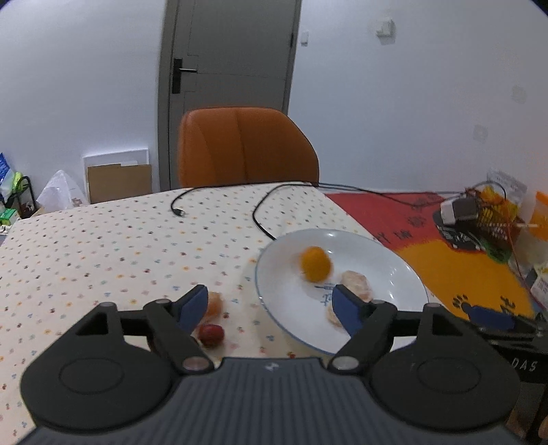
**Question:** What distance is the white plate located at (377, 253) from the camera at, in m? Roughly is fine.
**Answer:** approximately 0.34 metres

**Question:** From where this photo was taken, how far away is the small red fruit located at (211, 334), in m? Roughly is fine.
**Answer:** approximately 0.22 metres

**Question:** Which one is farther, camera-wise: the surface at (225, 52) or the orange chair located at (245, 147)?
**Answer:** the surface at (225, 52)

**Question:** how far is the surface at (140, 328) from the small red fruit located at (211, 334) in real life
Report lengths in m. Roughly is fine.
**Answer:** approximately 0.15 metres

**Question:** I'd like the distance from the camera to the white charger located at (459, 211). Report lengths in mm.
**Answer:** approximately 505 millimetres

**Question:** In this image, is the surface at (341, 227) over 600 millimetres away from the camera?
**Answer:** no

